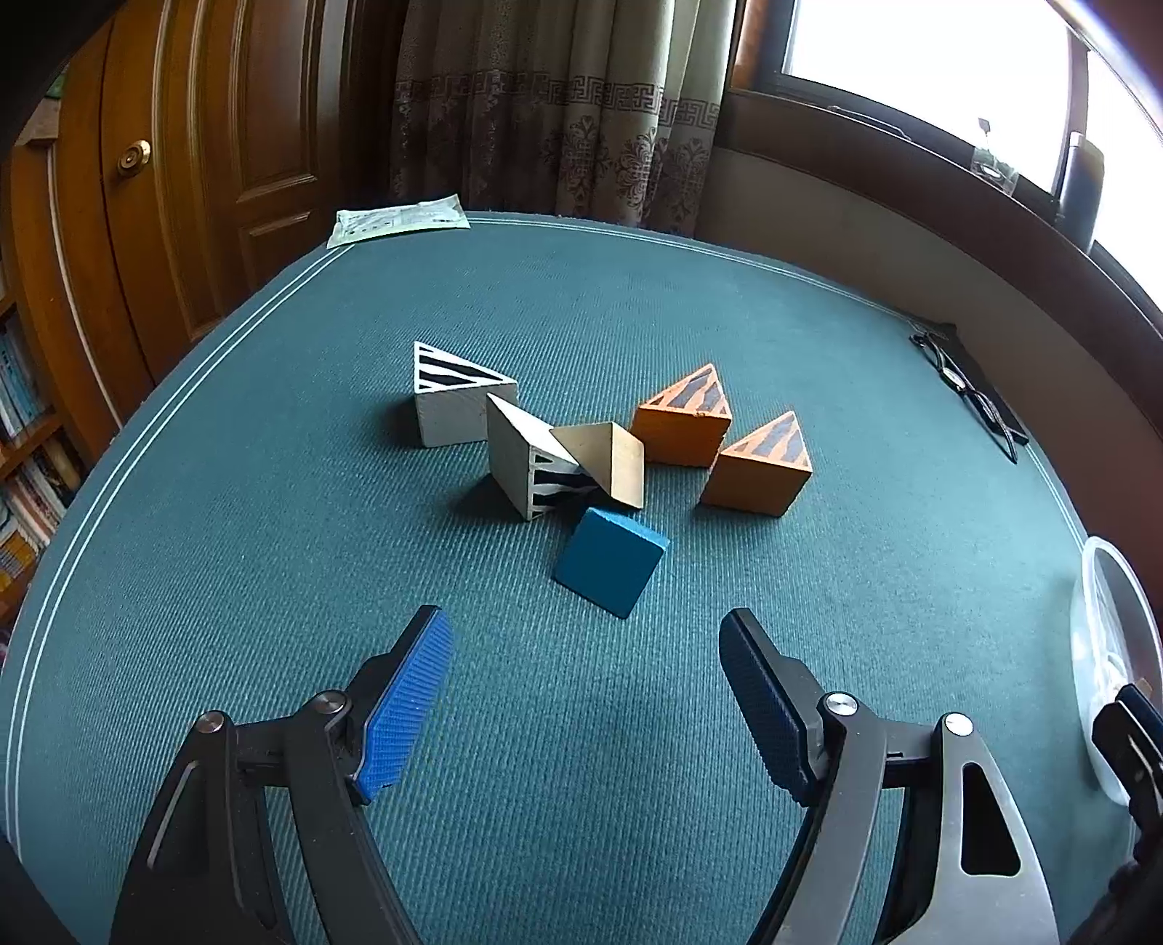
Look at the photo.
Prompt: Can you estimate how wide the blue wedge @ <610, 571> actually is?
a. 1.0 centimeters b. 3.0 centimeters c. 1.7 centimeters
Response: b. 3.0 centimeters

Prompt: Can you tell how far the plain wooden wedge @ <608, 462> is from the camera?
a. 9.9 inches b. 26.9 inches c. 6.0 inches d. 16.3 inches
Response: c. 6.0 inches

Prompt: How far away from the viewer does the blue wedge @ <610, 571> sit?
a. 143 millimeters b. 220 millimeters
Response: a. 143 millimeters

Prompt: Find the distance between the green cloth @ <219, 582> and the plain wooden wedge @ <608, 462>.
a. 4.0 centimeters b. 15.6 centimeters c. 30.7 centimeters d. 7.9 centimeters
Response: b. 15.6 centimeters

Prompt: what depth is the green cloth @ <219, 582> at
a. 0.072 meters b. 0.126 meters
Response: b. 0.126 meters

